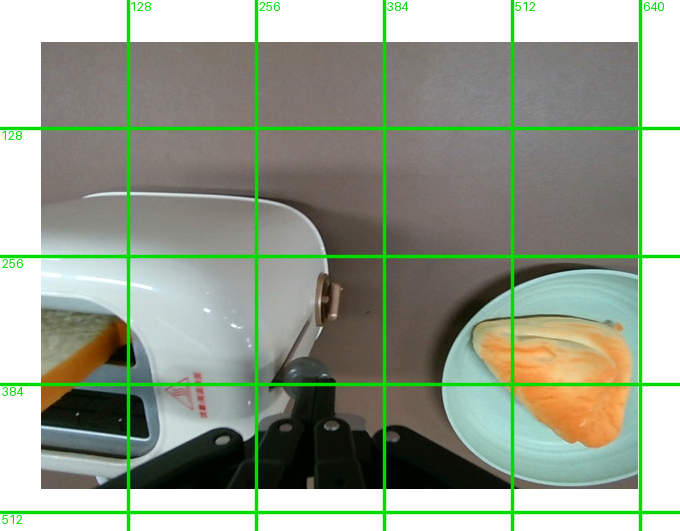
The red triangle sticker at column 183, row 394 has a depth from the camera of 0.16 metres.
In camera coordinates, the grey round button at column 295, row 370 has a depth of 0.17 metres.
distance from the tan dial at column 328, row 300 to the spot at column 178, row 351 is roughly 0.13 metres
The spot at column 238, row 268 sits 0.17 metres from the camera.
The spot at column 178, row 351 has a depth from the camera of 0.15 metres.
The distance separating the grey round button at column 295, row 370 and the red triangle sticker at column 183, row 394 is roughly 0.05 metres.
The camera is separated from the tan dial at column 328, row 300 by 0.26 metres.
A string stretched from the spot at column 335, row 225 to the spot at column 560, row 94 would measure 0.18 metres.
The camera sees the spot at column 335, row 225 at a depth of 0.29 metres.
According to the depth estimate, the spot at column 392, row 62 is 0.25 metres from the camera.
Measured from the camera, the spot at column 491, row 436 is 0.32 metres away.
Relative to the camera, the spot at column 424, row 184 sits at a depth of 0.27 metres.
